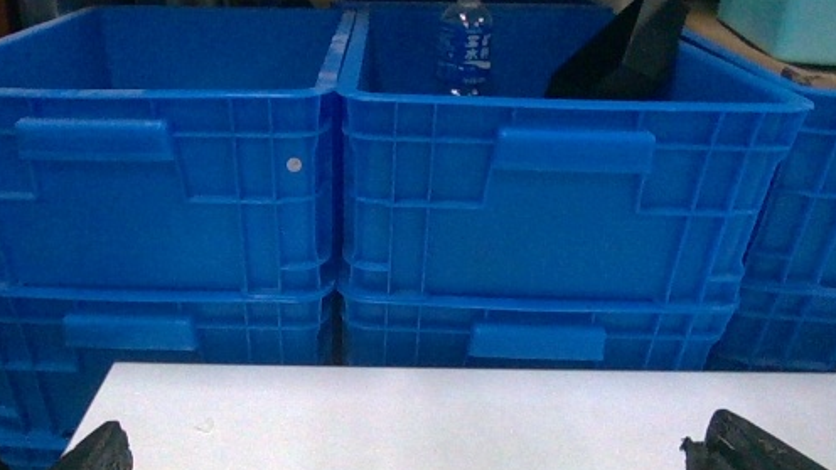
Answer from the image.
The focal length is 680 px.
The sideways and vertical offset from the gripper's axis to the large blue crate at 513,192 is 10.2 centimetres right and 11.1 centimetres down.
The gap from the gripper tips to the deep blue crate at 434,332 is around 44.3 centimetres.
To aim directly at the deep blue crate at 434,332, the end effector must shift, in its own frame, down.
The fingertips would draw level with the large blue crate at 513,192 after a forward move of 37.1 centimetres.
